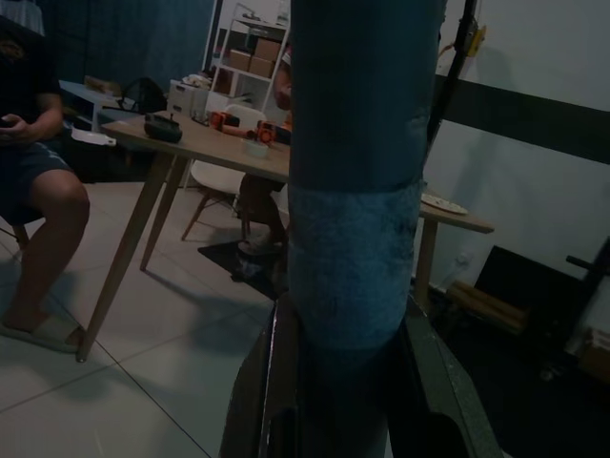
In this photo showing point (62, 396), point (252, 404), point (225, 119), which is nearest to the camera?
point (252, 404)

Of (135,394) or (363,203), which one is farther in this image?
(135,394)

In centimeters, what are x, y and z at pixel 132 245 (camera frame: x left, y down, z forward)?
(48.0, 5.2, 107.5)

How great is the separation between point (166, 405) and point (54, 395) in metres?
0.27

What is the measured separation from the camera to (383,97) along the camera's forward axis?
0.06m

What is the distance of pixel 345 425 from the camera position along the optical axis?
8.2 centimetres

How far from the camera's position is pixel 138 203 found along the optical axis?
42.15 inches

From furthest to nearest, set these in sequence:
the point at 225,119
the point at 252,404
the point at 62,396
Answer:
1. the point at 225,119
2. the point at 62,396
3. the point at 252,404

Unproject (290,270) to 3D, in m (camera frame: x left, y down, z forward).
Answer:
(0.003, 0.009, 0.081)

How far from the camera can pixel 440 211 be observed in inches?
45.84

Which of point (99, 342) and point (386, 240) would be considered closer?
point (386, 240)

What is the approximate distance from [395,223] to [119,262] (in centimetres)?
112.9

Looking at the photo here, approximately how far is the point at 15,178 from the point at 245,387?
1268mm

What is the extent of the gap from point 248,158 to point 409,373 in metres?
1.03

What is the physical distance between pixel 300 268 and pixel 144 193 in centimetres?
109.2

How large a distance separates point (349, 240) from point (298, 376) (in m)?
0.03

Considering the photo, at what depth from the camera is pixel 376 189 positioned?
0.07m

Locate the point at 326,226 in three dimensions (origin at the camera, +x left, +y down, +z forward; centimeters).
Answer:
(-0.4, 0.0, 7.1)

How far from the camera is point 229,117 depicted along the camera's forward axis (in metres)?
1.34

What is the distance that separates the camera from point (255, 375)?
6.9 cm

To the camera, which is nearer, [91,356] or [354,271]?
[354,271]

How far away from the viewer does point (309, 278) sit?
7.5 centimetres

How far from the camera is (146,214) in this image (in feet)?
3.54
